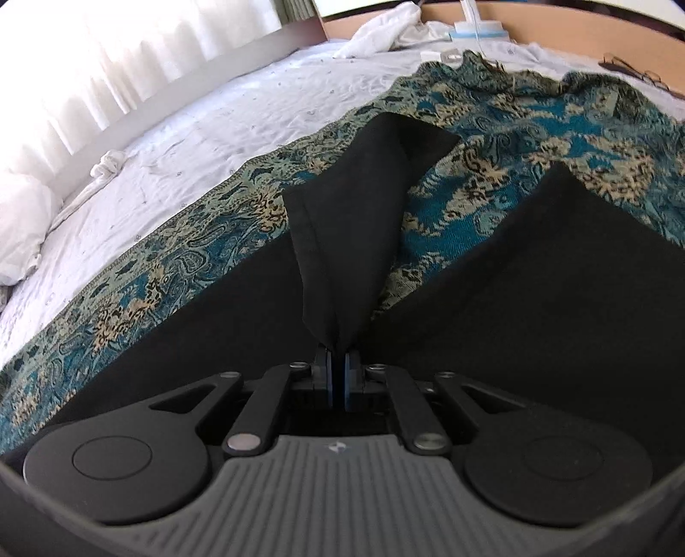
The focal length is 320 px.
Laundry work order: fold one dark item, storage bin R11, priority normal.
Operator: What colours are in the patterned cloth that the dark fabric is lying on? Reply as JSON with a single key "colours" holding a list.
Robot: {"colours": ["teal", "gold", "black"]}
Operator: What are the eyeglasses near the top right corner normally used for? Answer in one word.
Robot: Seeing
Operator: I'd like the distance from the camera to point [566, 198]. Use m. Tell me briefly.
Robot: Maybe 0.175 meters.
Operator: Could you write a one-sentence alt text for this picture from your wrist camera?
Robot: A gripper holds up a fold of black fabric above a teal and gold patterned cover.
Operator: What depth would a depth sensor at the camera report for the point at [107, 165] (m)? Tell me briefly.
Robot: Looks like 0.776 meters.
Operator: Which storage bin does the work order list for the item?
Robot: The work order lists storage bin R11.
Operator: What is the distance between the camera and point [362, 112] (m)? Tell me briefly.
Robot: About 0.368 meters from the camera.
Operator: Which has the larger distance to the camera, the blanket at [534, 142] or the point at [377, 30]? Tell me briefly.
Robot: The point at [377, 30].
